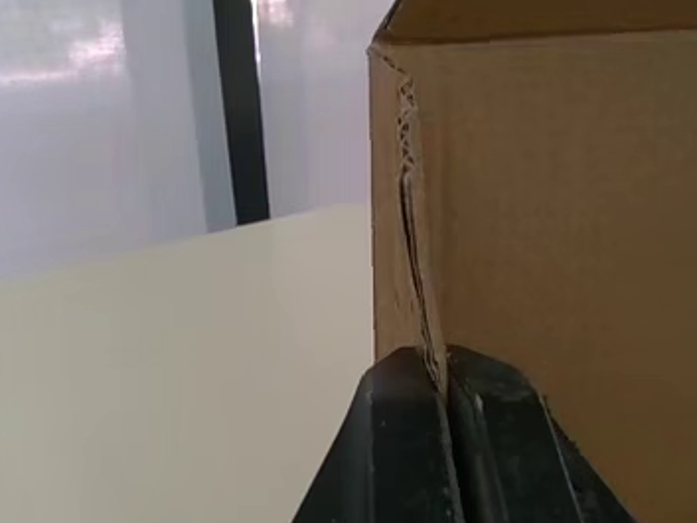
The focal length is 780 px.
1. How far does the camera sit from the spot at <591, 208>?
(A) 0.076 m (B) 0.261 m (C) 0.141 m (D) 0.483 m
C
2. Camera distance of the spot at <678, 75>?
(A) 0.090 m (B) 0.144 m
B
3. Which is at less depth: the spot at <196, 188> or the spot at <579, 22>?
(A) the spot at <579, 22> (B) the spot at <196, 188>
A
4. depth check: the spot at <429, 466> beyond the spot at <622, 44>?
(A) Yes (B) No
B
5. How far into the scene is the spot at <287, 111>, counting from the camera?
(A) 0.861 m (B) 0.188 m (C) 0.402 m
A
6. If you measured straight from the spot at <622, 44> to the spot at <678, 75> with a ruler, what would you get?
0.020 m.
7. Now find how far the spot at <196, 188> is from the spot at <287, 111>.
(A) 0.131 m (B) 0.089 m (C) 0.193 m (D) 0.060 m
A
